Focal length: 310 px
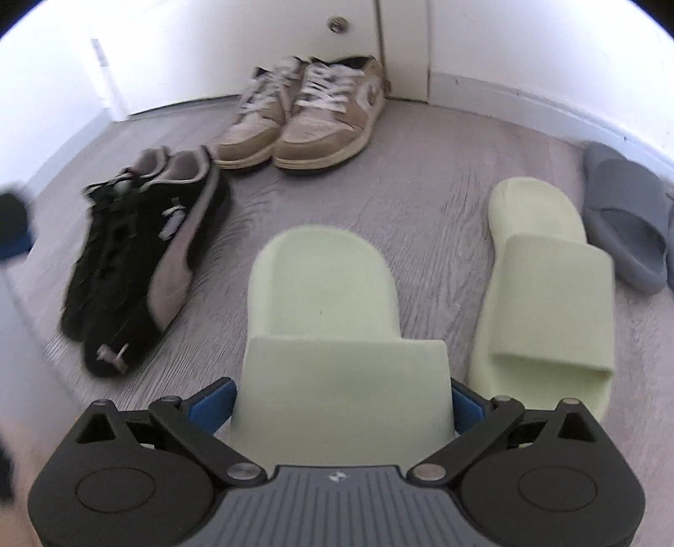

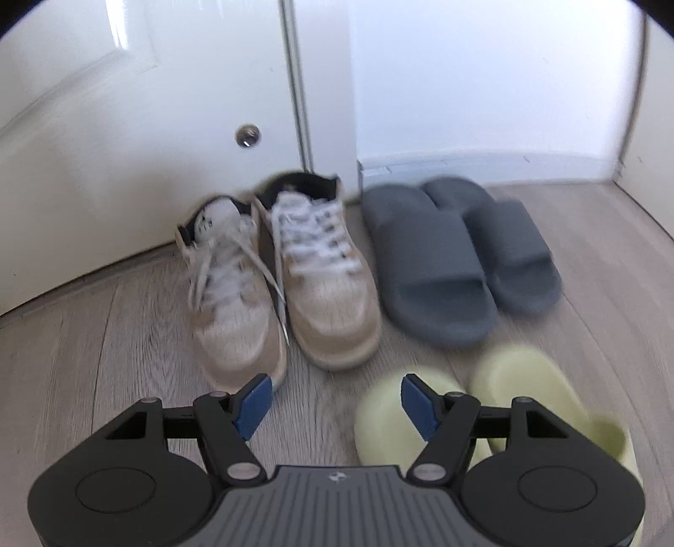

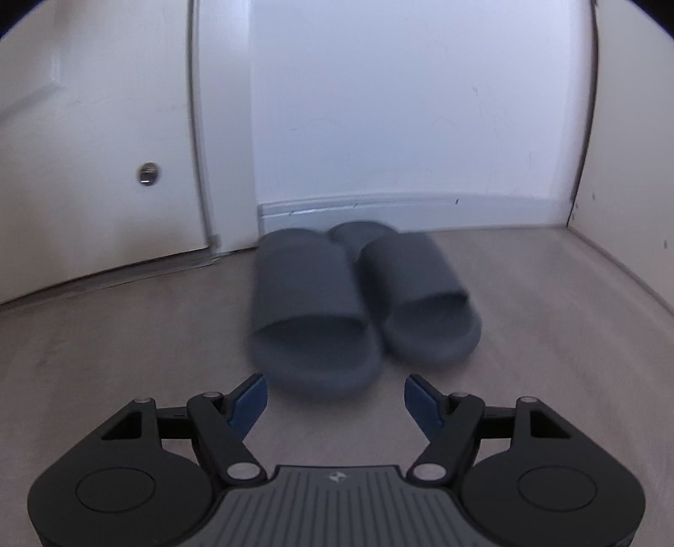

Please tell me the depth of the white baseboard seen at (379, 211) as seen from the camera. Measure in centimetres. Approx. 41.7 cm.
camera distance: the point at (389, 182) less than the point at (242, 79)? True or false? False.
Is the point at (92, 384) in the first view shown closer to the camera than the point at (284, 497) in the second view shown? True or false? False.
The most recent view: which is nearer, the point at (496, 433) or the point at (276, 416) The point at (496, 433).
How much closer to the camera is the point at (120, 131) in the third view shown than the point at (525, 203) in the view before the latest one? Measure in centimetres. 19.0 cm.
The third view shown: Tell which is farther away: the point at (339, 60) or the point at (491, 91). The point at (491, 91).
